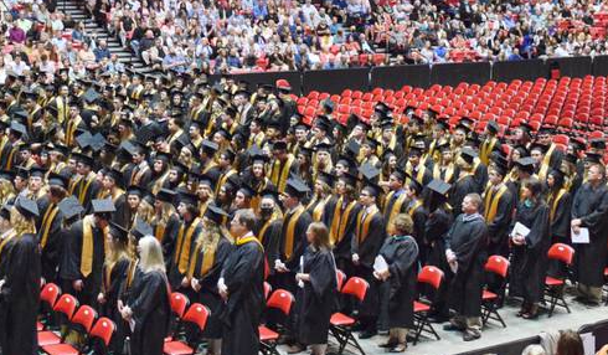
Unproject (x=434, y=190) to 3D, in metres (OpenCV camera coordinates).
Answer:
(1.41, 0.14, 12.89)

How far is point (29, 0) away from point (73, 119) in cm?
1105

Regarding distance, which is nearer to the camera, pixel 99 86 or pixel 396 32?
pixel 99 86

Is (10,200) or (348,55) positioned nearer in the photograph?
(10,200)

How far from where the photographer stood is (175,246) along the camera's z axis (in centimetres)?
1172

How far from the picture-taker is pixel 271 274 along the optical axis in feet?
39.9

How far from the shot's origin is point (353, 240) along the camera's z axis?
40.5 feet

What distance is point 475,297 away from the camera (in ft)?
39.8

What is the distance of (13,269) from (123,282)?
0.99 m

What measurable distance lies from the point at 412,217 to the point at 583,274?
2149 millimetres

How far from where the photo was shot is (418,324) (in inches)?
486

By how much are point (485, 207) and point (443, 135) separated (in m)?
4.17

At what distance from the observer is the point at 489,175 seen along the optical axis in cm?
1391

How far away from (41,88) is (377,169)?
9608mm

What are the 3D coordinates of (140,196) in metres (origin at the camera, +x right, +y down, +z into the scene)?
(-1.66, 0.19, 11.93)

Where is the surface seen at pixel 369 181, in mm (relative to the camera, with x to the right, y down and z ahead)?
(695, 47, 12679)

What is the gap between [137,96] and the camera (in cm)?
2097

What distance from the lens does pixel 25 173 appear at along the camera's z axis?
13557 millimetres

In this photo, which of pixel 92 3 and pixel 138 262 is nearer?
pixel 138 262

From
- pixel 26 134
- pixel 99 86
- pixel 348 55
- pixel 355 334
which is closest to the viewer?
pixel 355 334

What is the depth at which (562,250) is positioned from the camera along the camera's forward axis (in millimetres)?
12997

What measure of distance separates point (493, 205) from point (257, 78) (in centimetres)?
1496

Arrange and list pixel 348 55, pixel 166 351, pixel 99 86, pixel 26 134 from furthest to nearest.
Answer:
pixel 348 55, pixel 99 86, pixel 26 134, pixel 166 351
